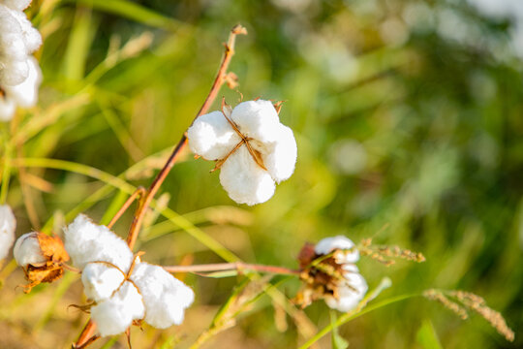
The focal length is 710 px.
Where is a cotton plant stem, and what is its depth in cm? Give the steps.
Position in the image: (183, 139)
Endpoints: (127, 241), (243, 28)
Apparent span = √((243 − 127)² + (241 − 28)²) = 243 px
Actual span ≈ 17.0 cm
Depth = focal length × actual span / apparent span = 710 × 17.0 / 243 = 49.7 cm
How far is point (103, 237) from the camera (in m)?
0.451
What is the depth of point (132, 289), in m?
0.445
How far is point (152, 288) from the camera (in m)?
0.450
